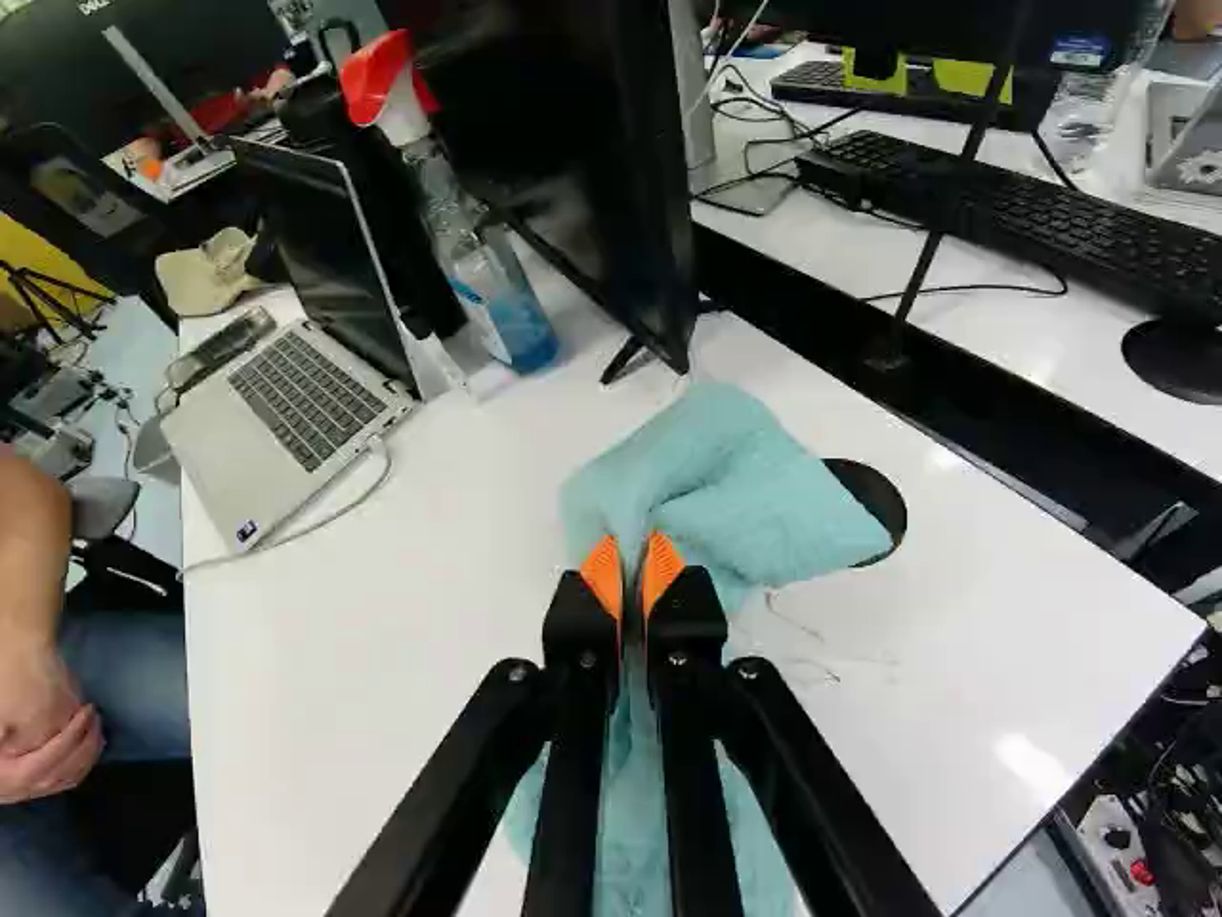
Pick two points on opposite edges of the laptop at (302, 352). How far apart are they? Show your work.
Real size ≈ 34.0 cm
Edge pixels: (257, 542), (347, 171)
Apparent size = √((347 - 257)² + (542 - 171)²) = 382 px
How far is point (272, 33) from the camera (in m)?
1.419
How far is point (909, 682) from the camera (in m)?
0.268
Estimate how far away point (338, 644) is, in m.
0.359
